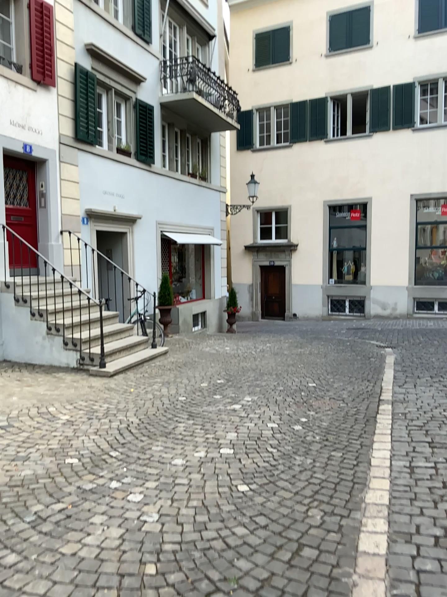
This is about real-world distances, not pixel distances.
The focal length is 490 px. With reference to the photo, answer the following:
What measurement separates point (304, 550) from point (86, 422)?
2.79 m

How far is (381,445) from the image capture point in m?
4.14

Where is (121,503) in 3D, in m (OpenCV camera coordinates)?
(-0.63, 1.27, 3.03)

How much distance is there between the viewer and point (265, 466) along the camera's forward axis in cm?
368

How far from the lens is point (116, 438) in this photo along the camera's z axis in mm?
4266

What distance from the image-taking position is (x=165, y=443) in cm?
415

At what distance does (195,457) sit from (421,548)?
1797 millimetres

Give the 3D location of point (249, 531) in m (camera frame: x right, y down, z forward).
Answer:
(0.14, 1.29, 2.73)

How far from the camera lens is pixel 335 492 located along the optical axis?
3248 mm

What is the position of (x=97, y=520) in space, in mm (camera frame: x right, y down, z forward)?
(-722, 1271, 2818)

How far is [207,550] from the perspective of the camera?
253cm

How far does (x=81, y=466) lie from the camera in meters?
3.64

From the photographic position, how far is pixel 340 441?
425 cm

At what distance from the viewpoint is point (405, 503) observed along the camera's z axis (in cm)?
304
